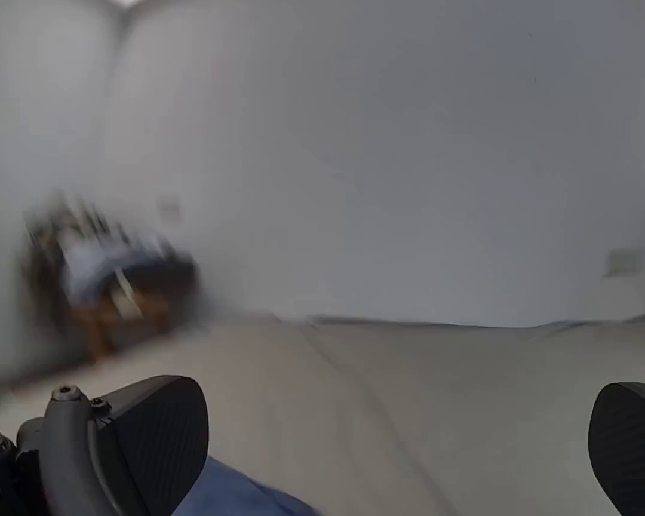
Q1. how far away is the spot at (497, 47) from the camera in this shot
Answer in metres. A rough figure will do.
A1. About 1.10 metres.

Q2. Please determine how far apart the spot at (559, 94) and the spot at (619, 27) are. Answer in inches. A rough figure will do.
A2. I get 21 inches.

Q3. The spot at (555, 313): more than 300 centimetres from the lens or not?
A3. no

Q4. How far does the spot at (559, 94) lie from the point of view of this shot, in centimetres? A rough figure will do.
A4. The depth is 103 centimetres.

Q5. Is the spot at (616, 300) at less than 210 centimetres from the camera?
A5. yes

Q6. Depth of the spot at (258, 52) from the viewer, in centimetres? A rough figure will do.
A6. About 152 centimetres.

